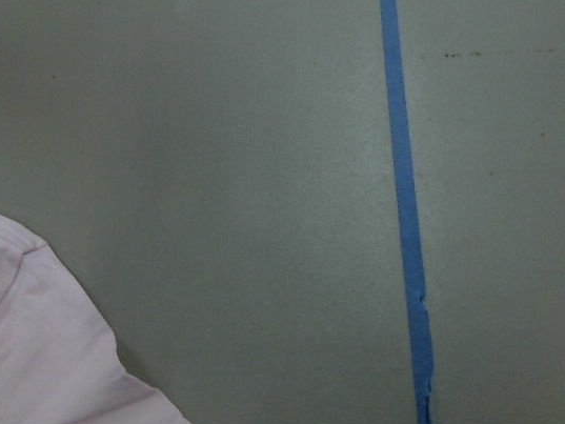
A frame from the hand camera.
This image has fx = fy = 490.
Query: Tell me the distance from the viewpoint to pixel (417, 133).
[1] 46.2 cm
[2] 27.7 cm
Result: 2
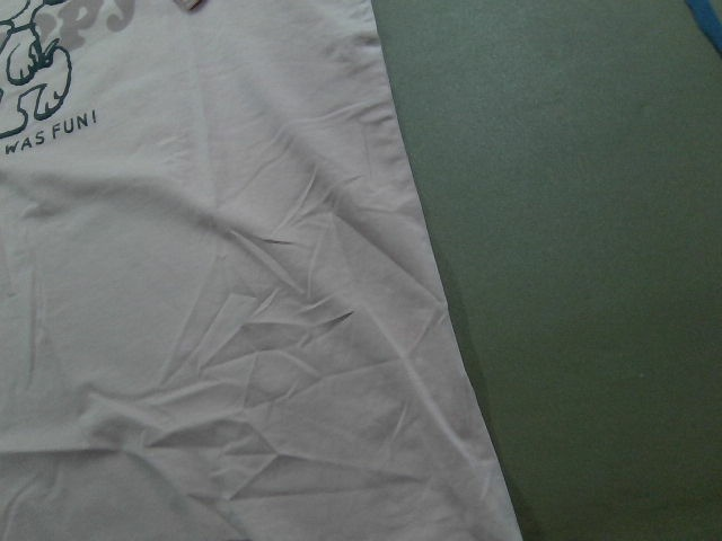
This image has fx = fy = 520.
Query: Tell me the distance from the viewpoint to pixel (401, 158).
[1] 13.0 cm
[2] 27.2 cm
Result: 2
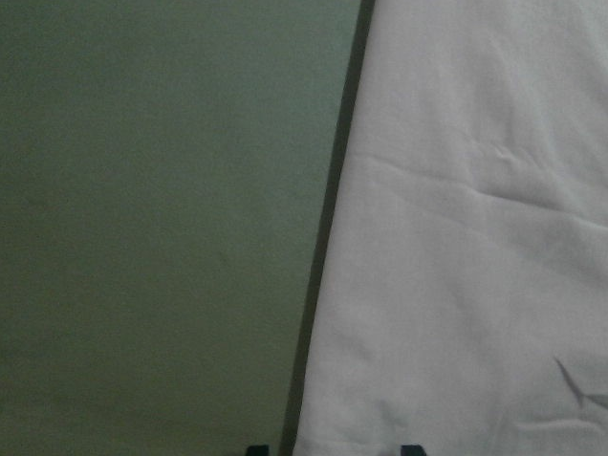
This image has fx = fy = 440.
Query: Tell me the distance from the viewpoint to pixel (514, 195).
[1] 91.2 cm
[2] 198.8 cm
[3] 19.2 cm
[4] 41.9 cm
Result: 3
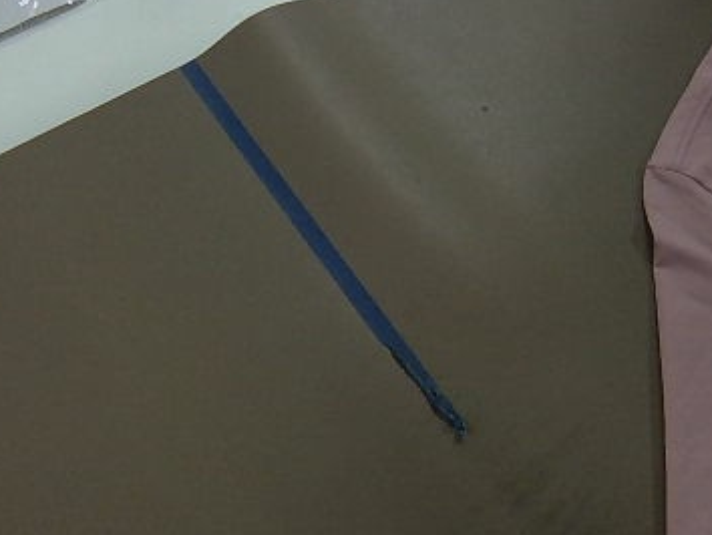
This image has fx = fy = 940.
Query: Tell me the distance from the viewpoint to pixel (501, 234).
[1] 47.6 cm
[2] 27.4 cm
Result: 1
